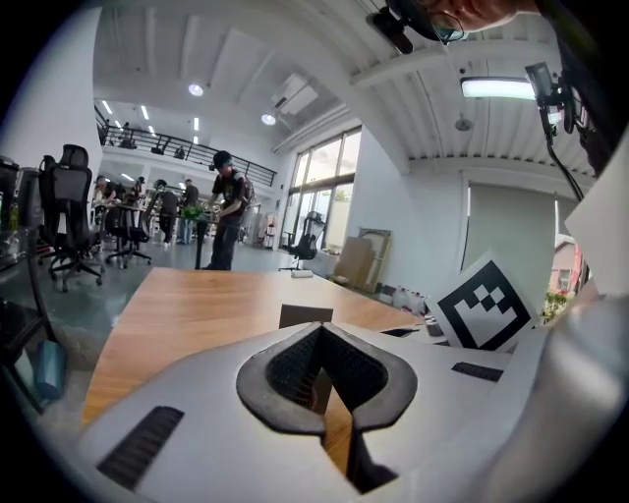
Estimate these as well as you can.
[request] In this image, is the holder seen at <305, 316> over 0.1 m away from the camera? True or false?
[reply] True.
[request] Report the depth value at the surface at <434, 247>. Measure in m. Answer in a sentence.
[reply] The depth of the surface at <434, 247> is 2.15 m.
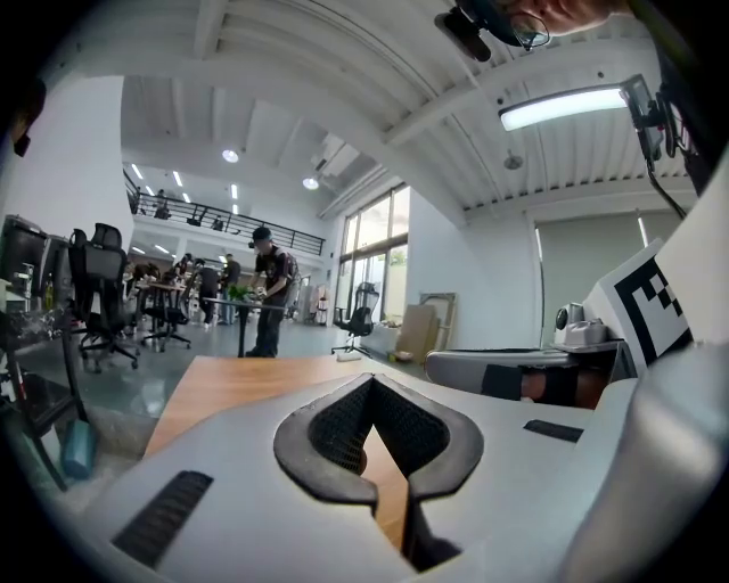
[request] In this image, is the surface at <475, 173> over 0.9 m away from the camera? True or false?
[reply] True.
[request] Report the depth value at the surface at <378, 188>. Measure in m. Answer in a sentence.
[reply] The depth of the surface at <378, 188> is 4.92 m.
